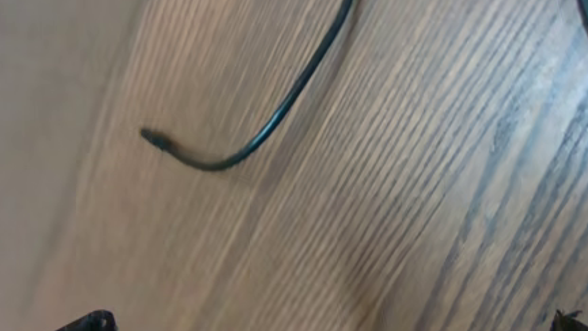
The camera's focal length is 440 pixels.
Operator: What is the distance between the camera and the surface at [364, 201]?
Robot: Approximately 8.4 inches.
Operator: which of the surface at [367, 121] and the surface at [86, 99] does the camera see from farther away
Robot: The surface at [86, 99].
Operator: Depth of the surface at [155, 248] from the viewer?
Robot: Approximately 11.9 inches.
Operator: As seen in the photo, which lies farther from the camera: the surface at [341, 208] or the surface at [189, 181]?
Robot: The surface at [189, 181].
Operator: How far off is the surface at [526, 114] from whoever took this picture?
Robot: Approximately 6.8 inches.
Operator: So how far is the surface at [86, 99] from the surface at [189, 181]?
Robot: Approximately 4.5 inches.
